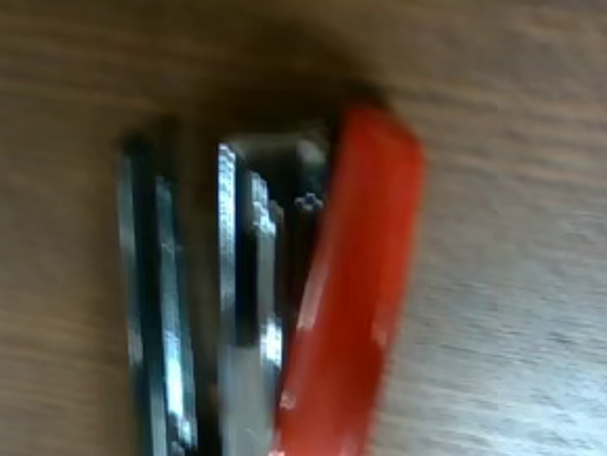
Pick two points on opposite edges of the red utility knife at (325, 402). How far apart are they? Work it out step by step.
Real size: about 1.4 cm
Opposite edges: (282, 393), (372, 413)
Size in the image = sqrt((372 - 282)^2 + (413 - 393)^2) = 92 px
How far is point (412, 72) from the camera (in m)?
0.098
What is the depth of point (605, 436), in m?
0.120
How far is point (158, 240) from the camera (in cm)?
10.8
